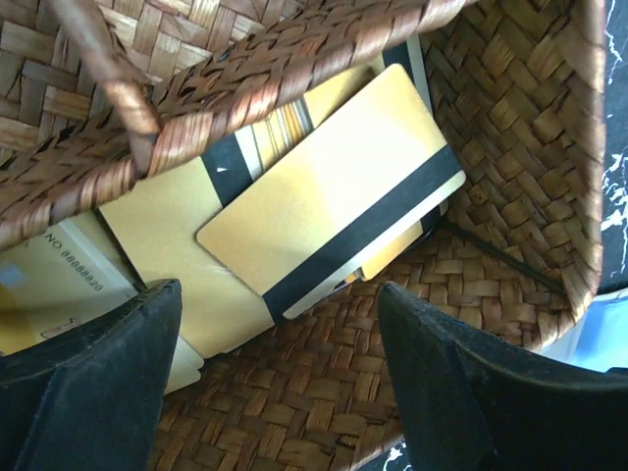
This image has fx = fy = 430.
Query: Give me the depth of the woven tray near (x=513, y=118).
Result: 0.129 m
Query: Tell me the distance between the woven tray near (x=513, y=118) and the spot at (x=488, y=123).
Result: 0.012 m
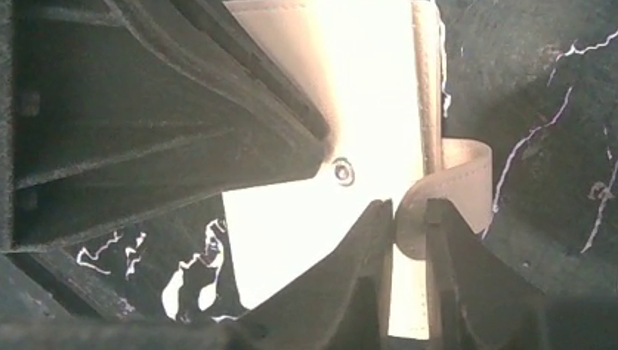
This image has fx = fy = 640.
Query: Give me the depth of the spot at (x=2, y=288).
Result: 0.353 m
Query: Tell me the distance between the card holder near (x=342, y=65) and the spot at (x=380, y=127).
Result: 0.020 m
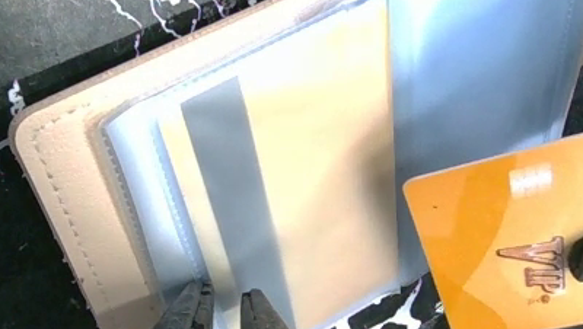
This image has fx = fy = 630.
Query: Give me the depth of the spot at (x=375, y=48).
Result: 0.144 m
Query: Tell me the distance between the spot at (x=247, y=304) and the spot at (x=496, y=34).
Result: 0.092 m
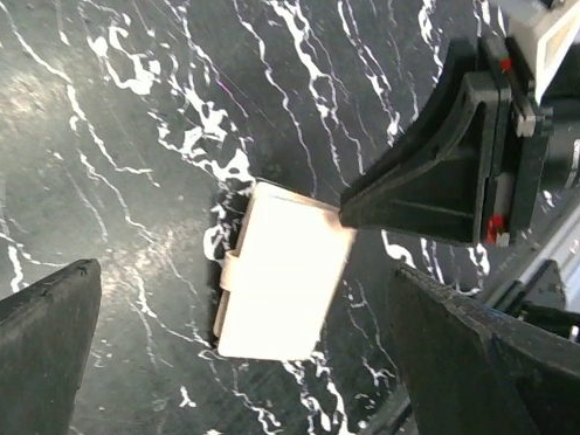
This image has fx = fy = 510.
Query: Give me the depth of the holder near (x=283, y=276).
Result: 0.327 m
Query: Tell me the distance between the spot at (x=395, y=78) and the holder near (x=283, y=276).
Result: 0.212 m
